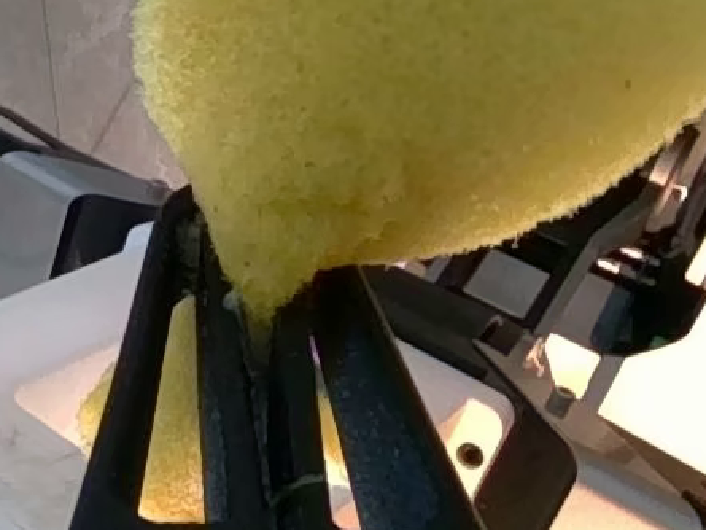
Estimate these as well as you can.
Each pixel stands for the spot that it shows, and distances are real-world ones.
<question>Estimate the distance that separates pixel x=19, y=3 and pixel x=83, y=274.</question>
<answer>133.0 centimeters</answer>
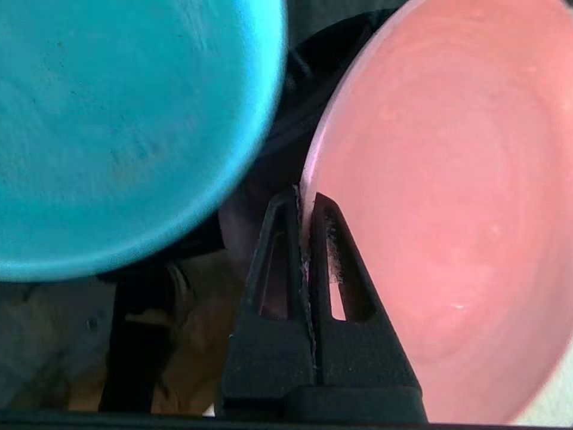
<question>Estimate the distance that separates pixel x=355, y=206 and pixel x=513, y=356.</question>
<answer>12.5 centimeters</answer>
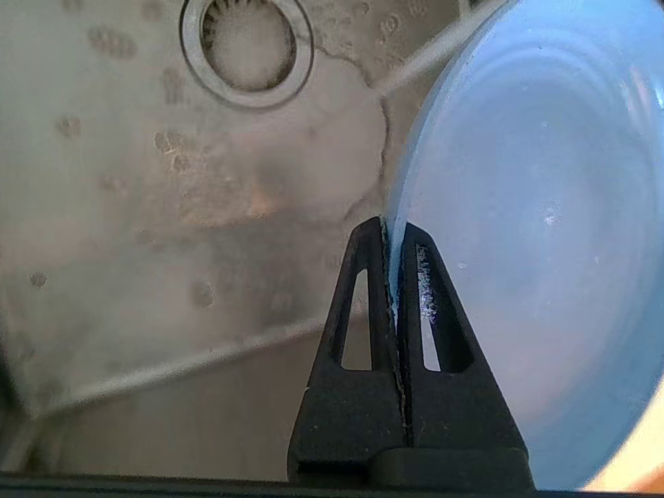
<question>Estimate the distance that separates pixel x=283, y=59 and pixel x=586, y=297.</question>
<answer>31.2 centimeters</answer>
